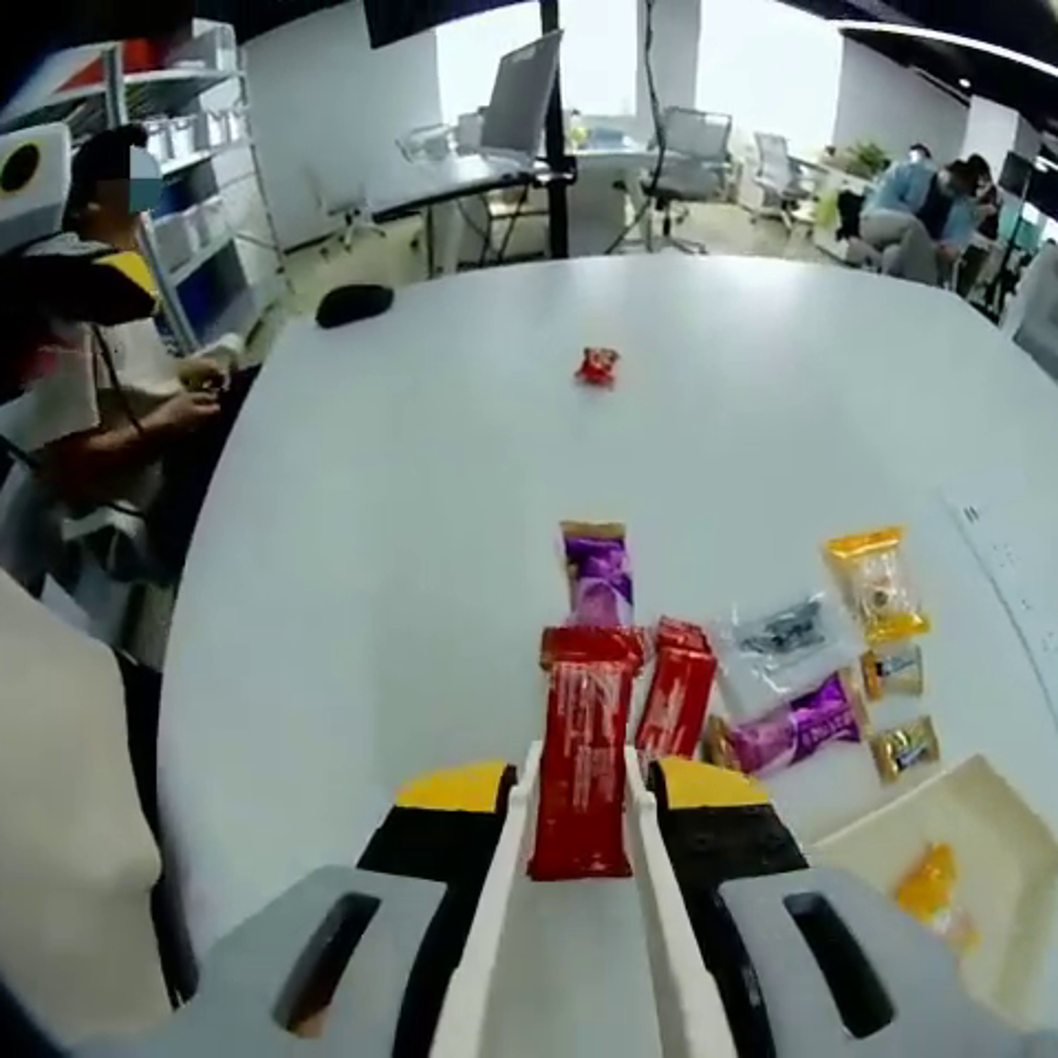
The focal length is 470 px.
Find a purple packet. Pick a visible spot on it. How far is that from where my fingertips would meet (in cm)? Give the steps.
Where the fingertips would meet: at (619, 734), depth ~ 12.8 cm
Purple packet: at (596, 549), depth ~ 23.8 cm
Forward = object depth - fingertip depth = 23.8 - 12.8 = 11.0 cm
Right of the fingertips ~ -0.3 cm
Down from the fingertips ~ -5.2 cm
Total distance = sqrt(forward**2 + right**2 + down**2) = sqrt(11.0**2 + (-0.3)**2 + (-5.2)**2) = 12.2 cm
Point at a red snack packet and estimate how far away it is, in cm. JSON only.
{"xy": [677, 699], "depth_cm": 19.6}
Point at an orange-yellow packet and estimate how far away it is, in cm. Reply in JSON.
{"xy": [869, 563], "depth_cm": 23.0}
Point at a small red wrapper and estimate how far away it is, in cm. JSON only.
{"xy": [600, 362], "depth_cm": 34.7}
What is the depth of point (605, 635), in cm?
15.8
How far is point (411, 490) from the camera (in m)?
0.285
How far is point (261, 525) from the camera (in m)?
0.271
